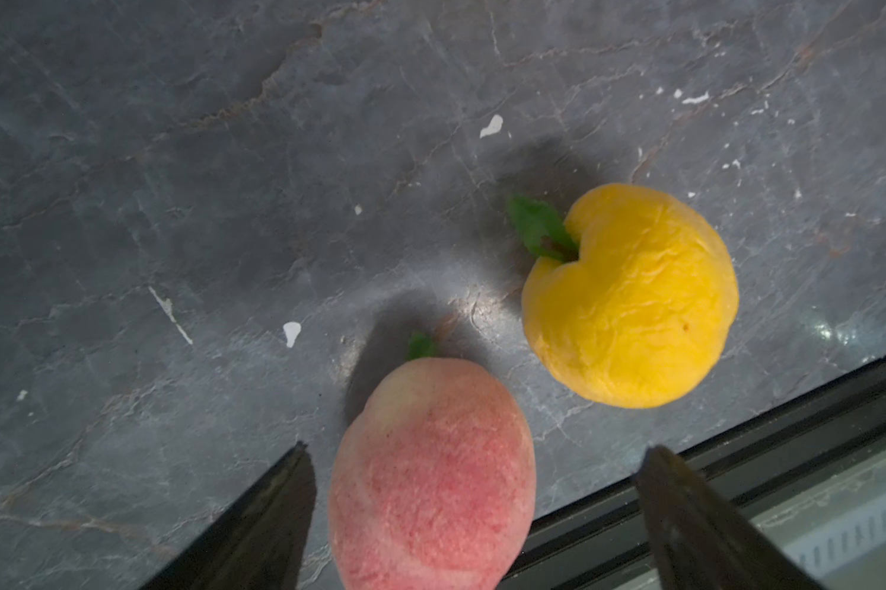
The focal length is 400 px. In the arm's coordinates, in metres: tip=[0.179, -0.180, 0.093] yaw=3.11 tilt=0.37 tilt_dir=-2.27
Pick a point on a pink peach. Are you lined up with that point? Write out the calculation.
Pink peach: at (433, 473)
Going straight down, the gripper lands at: (429, 322)
Offset right in the picture ~ -0.006 m
Offset up in the picture ~ -0.021 m
Picture right, in the arm's axes = (cos(yaw), sin(yaw)) = (cos(3.11), sin(3.11)) = (-1.000, 0.032)
Picture up, in the arm's axes = (-sin(yaw), cos(yaw)) = (-0.032, -1.000)
Move = offset right * picture right + offset up * picture up = -0.006 * (-1.000, 0.032) + (-0.021) * (-0.032, -1.000) = (0.007, 0.021) m
New position = tip + move = (0.179, -0.180) + (0.007, 0.021) = (0.186, -0.159) m
Distance to move = sqrt(0.007**2 + 0.021**2) = 0.022 m
Lined up (within 0.02 m)? 0.022 >= 0.02, so no
